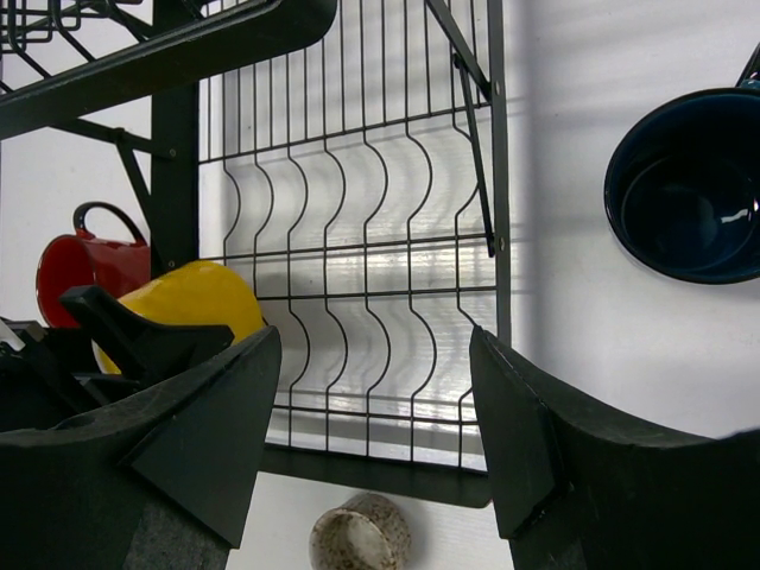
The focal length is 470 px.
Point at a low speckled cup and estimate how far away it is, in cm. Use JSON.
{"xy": [362, 534], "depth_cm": 36.9}
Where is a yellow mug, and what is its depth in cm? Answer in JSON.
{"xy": [198, 293], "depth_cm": 32.6}
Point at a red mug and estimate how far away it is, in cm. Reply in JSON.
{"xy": [103, 270], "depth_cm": 40.4}
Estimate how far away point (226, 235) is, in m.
0.443
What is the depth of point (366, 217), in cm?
38.0
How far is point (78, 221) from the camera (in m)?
0.421
